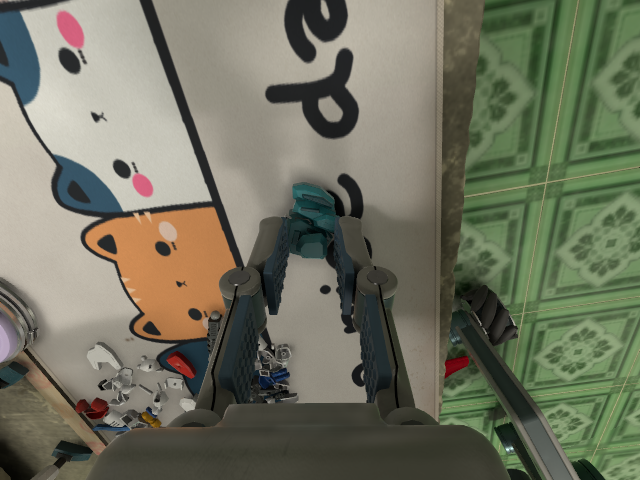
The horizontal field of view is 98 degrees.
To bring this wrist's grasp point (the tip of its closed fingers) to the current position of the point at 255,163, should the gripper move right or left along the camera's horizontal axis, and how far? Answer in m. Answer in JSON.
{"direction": "left", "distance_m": 0.031}

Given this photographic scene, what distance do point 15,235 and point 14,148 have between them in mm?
56

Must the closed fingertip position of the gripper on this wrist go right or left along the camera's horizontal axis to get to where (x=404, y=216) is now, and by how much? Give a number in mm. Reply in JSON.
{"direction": "right", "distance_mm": 56}

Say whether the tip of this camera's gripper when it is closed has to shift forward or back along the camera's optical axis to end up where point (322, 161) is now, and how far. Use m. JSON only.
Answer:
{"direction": "forward", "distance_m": 0.019}

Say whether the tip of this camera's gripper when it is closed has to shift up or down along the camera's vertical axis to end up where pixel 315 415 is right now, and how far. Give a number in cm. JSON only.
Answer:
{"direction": "down", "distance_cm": 2.9}

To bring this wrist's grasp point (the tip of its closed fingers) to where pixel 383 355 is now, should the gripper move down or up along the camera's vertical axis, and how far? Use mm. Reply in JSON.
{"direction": "down", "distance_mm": 26}

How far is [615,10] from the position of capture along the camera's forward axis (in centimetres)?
39.2

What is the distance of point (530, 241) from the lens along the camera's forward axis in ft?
1.791

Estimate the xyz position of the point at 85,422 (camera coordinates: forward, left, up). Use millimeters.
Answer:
(248, 209, -163)

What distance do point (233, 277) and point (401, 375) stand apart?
6.4 centimetres

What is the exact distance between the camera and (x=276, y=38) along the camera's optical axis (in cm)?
13.1

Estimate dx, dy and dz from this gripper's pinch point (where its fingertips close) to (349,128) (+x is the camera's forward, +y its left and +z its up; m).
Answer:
(0.012, -0.020, 0.066)

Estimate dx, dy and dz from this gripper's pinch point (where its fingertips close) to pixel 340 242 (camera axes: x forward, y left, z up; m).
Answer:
(-0.013, -0.014, 0.005)

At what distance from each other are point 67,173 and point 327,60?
0.506 feet

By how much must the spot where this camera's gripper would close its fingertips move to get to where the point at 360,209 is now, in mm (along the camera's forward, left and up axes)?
(32, -29, 25)

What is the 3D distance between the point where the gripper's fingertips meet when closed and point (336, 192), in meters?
0.046

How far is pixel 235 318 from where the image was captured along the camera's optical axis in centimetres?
8.8

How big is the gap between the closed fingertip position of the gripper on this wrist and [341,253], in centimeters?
2.3

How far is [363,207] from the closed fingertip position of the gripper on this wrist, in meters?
0.051

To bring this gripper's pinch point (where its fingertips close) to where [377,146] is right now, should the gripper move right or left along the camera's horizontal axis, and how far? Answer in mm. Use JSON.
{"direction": "right", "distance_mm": 36}
